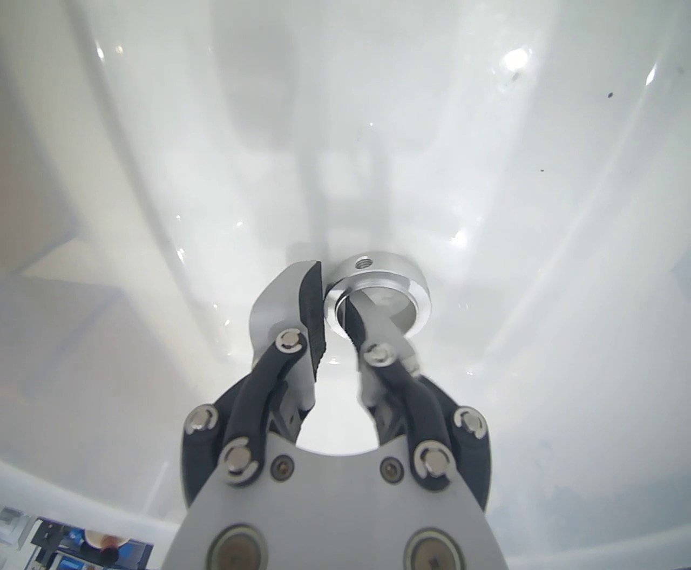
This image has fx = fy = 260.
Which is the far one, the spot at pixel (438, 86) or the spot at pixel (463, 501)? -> the spot at pixel (438, 86)
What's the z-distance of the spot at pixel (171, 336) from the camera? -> 6.6in
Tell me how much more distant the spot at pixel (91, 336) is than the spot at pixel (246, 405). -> 2.3in
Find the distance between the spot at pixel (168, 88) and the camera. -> 3.1in
